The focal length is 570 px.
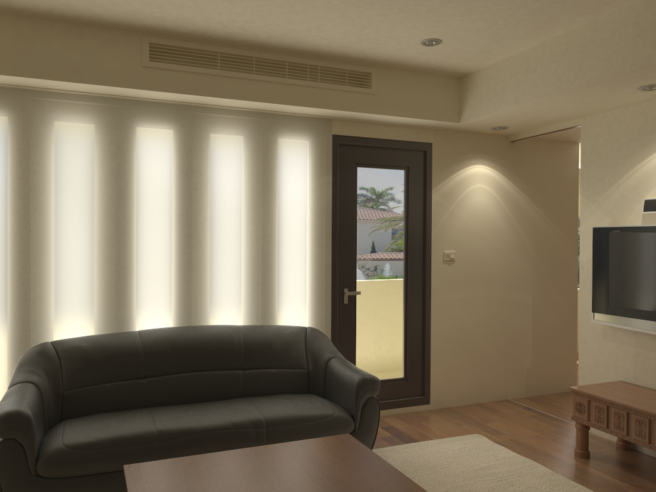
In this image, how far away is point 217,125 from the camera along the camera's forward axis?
175 inches

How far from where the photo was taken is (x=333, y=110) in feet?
14.9

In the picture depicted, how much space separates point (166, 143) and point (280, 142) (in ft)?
2.98

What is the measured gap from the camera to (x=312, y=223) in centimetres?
476

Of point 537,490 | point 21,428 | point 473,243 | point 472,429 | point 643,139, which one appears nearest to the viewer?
point 21,428

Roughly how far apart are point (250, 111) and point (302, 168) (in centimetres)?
62

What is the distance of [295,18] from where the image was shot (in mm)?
3692

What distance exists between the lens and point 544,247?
5.78 metres

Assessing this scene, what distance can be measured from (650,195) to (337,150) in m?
2.43

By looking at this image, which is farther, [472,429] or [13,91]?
[472,429]

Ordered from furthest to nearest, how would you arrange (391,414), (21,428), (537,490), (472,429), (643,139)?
(391,414), (472,429), (643,139), (537,490), (21,428)

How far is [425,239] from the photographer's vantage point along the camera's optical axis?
17.2 feet

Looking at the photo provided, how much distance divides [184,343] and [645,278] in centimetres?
332

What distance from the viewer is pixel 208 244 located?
4.42 m

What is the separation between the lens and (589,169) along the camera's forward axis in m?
4.67

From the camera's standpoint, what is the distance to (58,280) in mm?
4010

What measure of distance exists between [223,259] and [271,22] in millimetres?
1795

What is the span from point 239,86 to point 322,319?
6.55 feet

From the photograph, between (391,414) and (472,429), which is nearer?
(472,429)

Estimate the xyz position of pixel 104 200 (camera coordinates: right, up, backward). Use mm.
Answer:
(-1621, 328, -4126)

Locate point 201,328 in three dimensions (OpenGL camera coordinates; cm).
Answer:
(-92, -60, -415)

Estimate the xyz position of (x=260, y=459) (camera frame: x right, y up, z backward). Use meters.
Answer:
(-0.33, -1.05, -2.80)

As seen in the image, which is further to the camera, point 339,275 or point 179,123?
point 339,275
